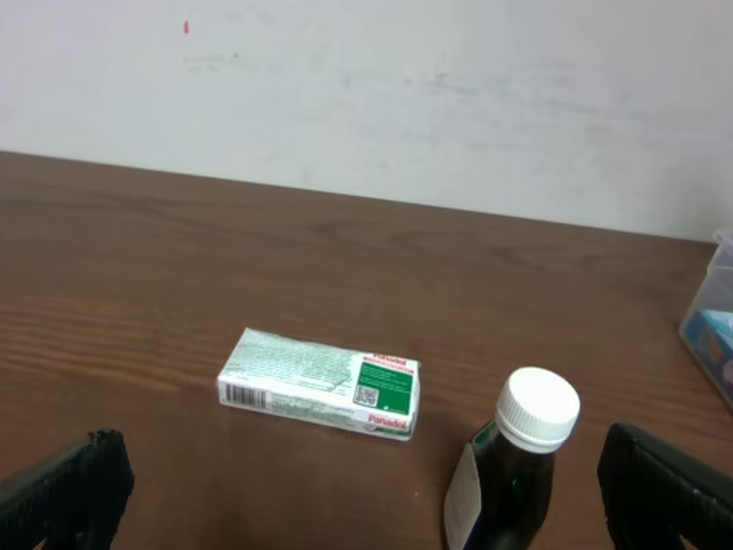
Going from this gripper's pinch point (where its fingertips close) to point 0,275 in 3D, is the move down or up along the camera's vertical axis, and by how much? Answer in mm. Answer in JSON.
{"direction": "up", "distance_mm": 33}

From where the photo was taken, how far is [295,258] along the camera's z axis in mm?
478

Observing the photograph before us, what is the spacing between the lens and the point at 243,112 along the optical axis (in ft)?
1.886

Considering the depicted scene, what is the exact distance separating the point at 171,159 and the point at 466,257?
379mm

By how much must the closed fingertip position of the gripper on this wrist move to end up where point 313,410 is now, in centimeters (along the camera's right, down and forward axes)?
(-2.9, 4.8, 20.5)

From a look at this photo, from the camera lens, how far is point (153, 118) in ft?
1.911

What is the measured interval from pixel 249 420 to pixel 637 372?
0.997 feet

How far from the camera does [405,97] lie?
22.00 inches

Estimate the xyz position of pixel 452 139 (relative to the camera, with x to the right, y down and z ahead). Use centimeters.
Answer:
(10.0, -15.8, 58.3)

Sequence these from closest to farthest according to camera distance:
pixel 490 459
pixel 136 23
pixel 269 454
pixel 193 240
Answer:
pixel 490 459, pixel 269 454, pixel 193 240, pixel 136 23

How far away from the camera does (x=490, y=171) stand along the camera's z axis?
60.4 centimetres

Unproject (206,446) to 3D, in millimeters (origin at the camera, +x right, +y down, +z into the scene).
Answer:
(-93, 100, 285)

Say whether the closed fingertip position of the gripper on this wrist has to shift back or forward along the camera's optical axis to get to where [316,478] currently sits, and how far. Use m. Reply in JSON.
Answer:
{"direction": "forward", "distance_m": 0.182}

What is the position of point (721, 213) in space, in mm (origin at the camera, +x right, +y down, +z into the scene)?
(441, -77, 622)

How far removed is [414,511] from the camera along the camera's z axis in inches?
10.56

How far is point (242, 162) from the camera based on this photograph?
0.608 m

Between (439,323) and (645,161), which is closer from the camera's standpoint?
(439,323)

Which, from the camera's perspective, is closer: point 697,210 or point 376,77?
point 376,77

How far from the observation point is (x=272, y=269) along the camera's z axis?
1.500ft

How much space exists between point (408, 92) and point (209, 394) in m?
0.398

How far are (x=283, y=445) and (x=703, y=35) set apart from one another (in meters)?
0.573

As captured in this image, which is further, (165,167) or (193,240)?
(165,167)

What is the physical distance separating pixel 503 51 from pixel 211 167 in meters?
0.364

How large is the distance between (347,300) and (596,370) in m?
0.208

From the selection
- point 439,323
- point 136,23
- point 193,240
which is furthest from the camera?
point 136,23

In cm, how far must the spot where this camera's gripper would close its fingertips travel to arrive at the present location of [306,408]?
21.4

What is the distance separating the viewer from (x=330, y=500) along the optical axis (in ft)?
0.877
